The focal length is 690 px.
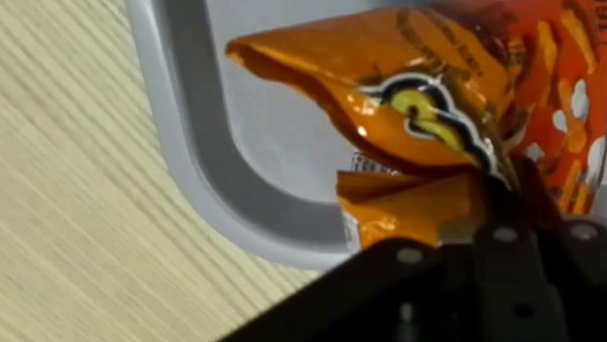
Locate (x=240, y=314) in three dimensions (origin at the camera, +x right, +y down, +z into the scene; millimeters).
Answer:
(-25, 58, 290)

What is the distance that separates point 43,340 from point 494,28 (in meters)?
0.239

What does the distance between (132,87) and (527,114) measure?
0.146 metres

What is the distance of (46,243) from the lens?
28.1cm

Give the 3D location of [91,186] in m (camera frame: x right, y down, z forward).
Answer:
(-0.078, 0.005, 0.267)

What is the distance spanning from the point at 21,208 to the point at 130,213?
0.041 meters

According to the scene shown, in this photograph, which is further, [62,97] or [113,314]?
[113,314]

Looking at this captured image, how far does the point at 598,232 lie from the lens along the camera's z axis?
122 millimetres

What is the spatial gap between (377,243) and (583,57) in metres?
0.076

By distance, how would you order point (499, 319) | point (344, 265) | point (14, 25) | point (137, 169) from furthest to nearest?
point (137, 169)
point (14, 25)
point (344, 265)
point (499, 319)

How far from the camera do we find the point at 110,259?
0.282m

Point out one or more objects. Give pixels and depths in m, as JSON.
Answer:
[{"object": "bag", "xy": [422, 71], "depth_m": 0.136}]

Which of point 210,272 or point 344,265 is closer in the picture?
point 344,265

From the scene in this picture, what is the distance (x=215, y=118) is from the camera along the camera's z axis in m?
0.241

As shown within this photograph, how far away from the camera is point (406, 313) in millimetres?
116

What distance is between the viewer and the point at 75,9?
0.235 meters

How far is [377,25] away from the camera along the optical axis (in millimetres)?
144

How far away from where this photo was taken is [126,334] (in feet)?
0.984
